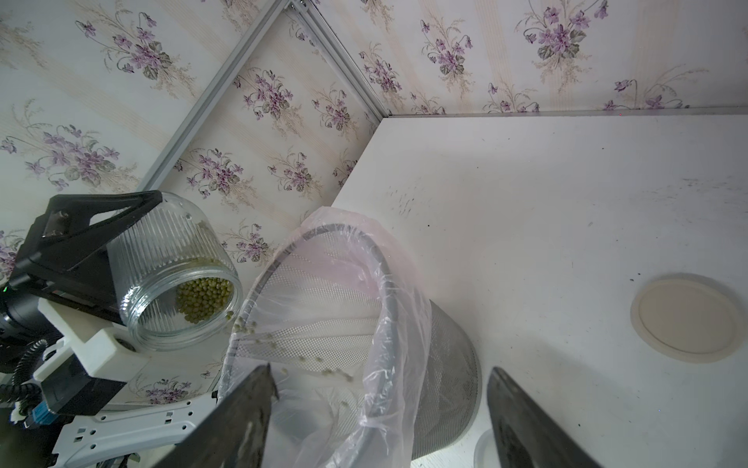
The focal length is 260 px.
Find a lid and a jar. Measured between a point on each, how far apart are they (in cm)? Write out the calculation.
Lid: pixel (687, 320), depth: about 28.9 cm
Jar: pixel (167, 252), depth: about 21.0 cm
Offset across the image: about 51.7 cm
Depth offset = 28.9 - 21.0 = 7.9 cm
Distance = sqrt(offset across the image^2 + depth offset^2) = sqrt(51.7^2 + 7.9^2) = 52.3 cm
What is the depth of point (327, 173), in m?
0.842
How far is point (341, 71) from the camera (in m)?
0.764
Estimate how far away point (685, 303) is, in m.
0.295
